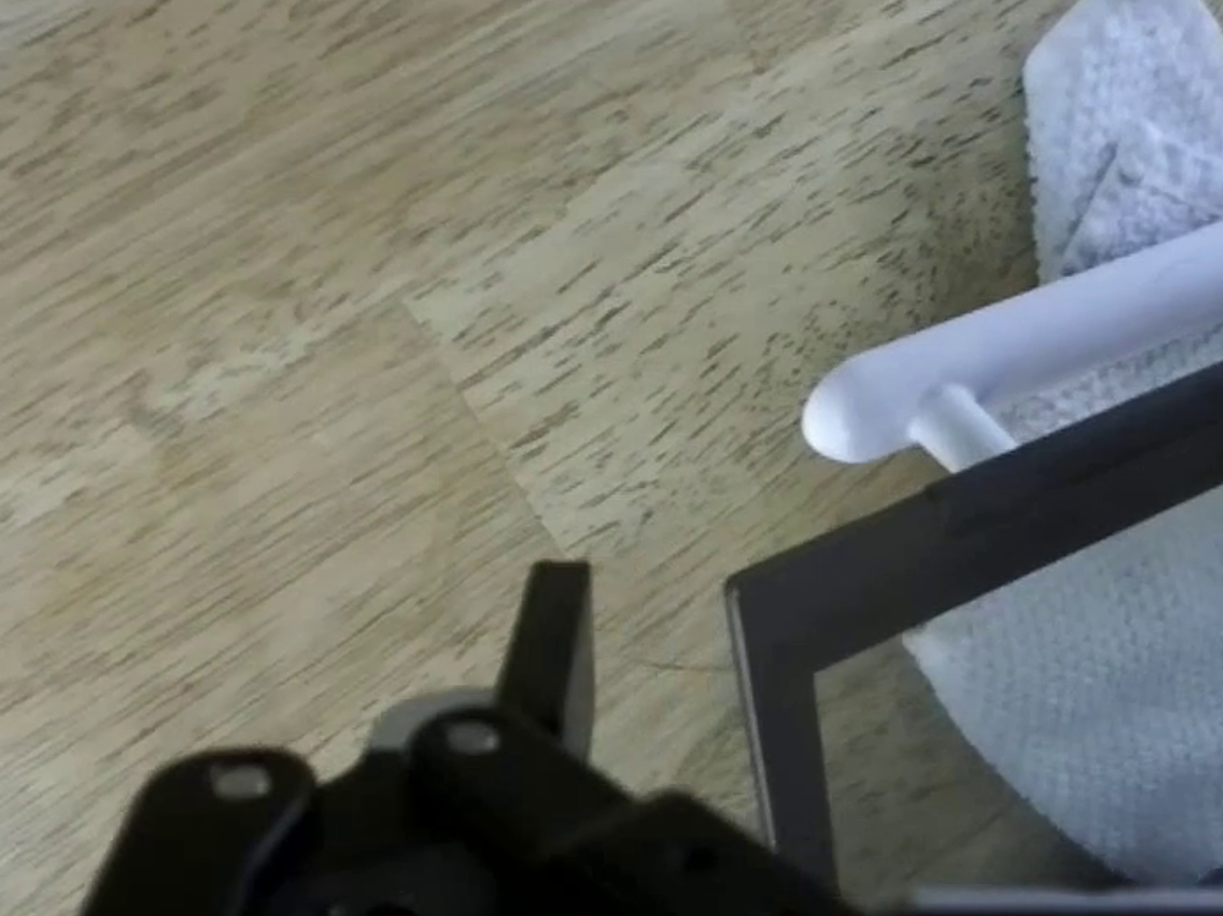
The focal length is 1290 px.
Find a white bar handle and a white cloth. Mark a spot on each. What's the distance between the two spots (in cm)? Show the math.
White bar handle: pixel (1167, 288), depth ≈ 26.5 cm
White cloth: pixel (1114, 97), depth ≈ 26.9 cm
Offset across the image ≈ 4.1 cm
Depth offset = 26.9 − 26.5 = 0.4 cm
Straight-line distance = √(offset across the image² + depth offset²) = √(4.1² + 0.4²) = 4.1 cm
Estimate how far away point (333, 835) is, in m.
0.110
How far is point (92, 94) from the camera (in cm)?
20.1
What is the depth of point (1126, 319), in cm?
26.2
